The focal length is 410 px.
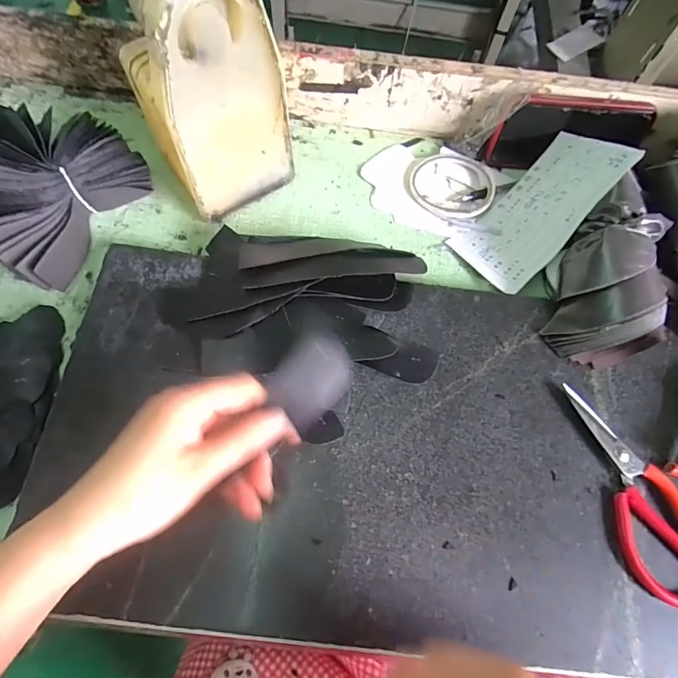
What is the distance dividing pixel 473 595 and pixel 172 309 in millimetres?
339

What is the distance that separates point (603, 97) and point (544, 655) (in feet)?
1.665

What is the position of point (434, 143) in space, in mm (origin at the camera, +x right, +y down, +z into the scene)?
(115, -235, 494)

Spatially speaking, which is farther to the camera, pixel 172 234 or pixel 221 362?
pixel 172 234

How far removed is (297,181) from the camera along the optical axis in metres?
0.462

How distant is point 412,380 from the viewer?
0.363 meters

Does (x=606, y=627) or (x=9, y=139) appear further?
(x=9, y=139)

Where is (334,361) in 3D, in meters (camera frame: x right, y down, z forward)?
(-0.003, 0.015, 0.277)

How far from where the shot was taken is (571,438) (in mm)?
355

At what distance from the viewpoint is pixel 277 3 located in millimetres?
1406

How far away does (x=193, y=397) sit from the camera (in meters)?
0.240

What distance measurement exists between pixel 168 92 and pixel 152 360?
20.9 cm

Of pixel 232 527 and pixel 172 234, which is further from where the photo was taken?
pixel 172 234

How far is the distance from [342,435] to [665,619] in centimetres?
27.7

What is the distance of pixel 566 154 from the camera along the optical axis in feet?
1.408

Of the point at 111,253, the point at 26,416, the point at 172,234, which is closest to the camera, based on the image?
the point at 26,416

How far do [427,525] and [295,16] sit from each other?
5.715 ft

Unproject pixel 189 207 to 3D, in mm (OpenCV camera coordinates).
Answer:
(-161, -141, 441)

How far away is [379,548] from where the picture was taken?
317 millimetres

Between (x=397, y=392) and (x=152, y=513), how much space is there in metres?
0.211

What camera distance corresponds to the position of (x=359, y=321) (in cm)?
37.8

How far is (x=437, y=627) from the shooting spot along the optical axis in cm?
30.1

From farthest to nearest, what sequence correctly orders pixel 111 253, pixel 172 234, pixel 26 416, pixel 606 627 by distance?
1. pixel 172 234
2. pixel 111 253
3. pixel 26 416
4. pixel 606 627
